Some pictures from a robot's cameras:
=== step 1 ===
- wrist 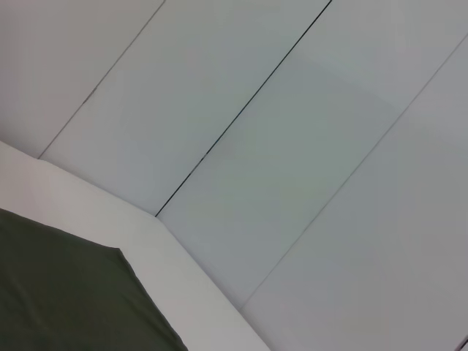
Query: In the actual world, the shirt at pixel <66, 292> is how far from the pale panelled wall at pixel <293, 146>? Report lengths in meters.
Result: 0.71
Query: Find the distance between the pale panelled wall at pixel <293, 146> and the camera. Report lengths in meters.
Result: 1.12
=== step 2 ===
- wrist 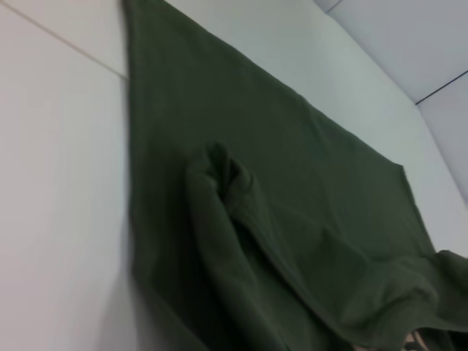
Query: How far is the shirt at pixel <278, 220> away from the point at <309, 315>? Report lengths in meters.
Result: 0.08
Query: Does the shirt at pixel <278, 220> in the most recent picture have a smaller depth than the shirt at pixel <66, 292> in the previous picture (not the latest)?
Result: yes
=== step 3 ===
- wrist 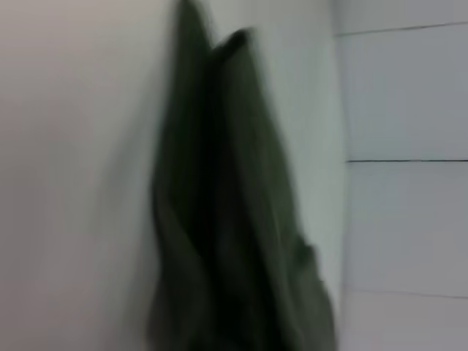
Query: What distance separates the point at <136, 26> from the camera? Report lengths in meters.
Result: 0.19
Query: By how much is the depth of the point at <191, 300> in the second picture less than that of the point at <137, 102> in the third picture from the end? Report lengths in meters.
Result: 0.80
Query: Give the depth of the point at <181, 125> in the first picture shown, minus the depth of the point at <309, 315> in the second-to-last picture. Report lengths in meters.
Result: 0.83
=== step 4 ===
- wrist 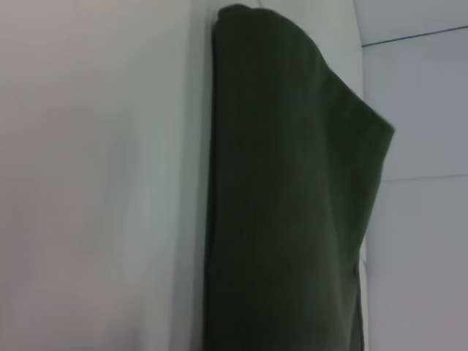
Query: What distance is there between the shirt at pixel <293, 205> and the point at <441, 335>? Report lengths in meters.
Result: 0.70
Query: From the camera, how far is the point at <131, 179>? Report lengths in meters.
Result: 0.18
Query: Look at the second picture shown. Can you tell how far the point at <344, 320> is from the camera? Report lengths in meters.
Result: 0.35
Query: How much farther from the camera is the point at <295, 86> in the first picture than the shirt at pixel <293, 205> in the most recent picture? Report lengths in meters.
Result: 0.96
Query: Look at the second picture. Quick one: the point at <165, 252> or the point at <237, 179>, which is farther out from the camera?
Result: point at <237, 179>
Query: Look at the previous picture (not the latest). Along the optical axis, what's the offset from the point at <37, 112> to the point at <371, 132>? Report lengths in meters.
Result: 1.02
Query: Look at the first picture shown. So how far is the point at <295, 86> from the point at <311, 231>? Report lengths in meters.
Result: 0.40
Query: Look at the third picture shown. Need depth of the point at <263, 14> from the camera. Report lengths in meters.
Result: 0.38
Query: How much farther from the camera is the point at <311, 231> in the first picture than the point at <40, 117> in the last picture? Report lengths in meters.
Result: 0.87
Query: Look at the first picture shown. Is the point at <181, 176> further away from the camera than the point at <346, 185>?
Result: yes
